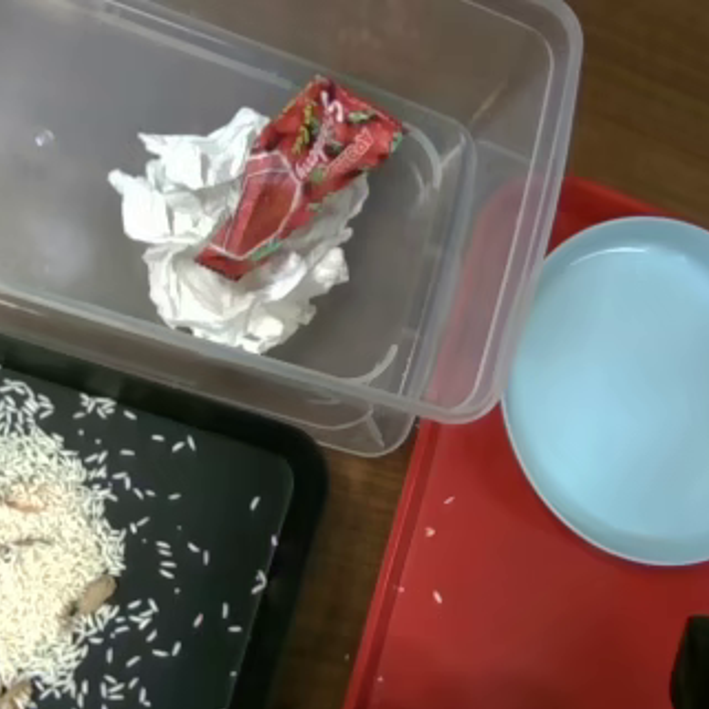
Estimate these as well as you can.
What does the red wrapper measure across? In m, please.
I'd estimate 0.042m.

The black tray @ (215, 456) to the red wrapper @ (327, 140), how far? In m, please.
The distance is about 0.161m.

